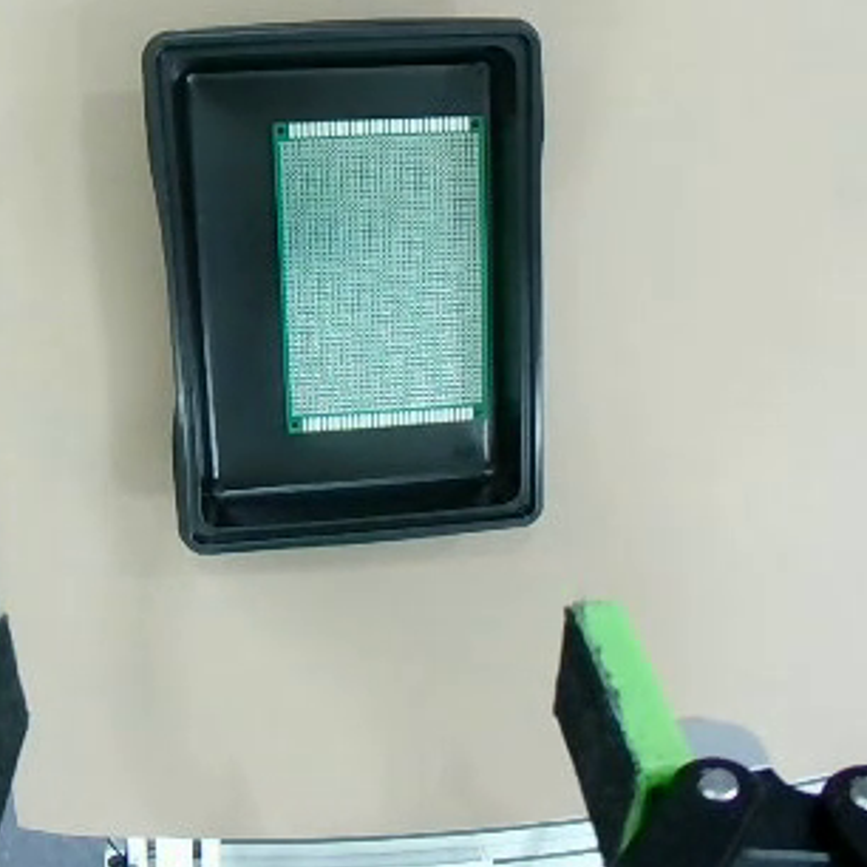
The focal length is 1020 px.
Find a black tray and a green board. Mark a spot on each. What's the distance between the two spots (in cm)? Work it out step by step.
Black tray: pixel (262, 483), depth: about 40.0 cm
Green board: pixel (381, 199), depth: about 38.1 cm
Gap in the image plane: about 11.9 cm
Depth gap = 40.0 - 38.1 = 1.9 cm
Straight-line distance = sqrt(gap in the image plane^2 + depth gap^2) = sqrt(11.9^2 + 1.9^2) = 12.1 cm
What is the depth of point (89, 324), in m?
0.39
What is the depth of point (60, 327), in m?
0.38
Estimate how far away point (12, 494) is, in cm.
39.5
